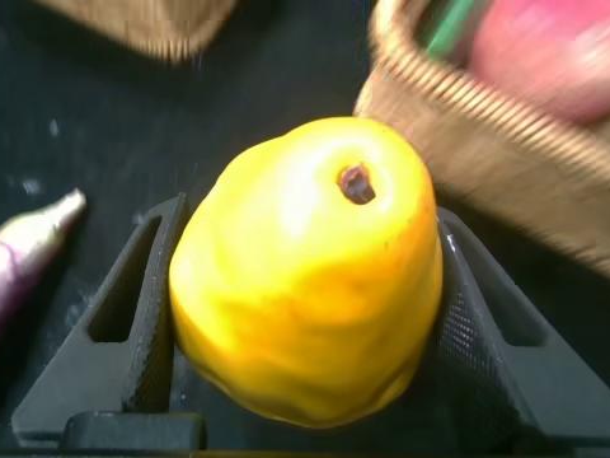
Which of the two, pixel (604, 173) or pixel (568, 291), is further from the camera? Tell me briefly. Pixel (568, 291), I'd say.
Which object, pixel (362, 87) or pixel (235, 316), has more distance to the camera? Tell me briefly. Pixel (362, 87) is farther.
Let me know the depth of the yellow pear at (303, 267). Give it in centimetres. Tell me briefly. It's 7.8 centimetres away.
